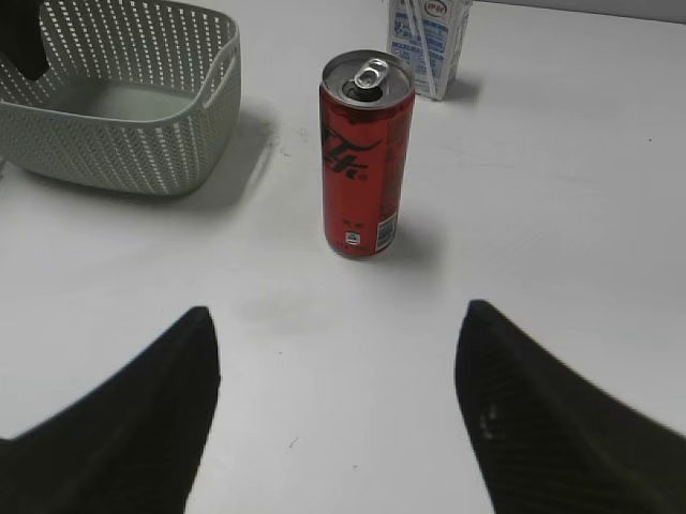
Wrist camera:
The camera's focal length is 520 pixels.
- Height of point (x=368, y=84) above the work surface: 0.14 meters
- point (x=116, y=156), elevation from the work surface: 0.06 meters
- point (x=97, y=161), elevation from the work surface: 0.05 meters
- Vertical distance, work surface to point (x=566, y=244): 0.00 meters
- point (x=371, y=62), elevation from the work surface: 0.15 meters
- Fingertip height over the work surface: 0.21 meters
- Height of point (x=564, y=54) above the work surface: 0.00 meters
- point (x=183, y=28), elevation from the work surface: 0.07 meters
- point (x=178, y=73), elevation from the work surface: 0.03 meters
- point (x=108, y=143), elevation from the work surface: 0.07 meters
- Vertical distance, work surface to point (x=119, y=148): 0.07 meters
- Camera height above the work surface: 0.32 meters
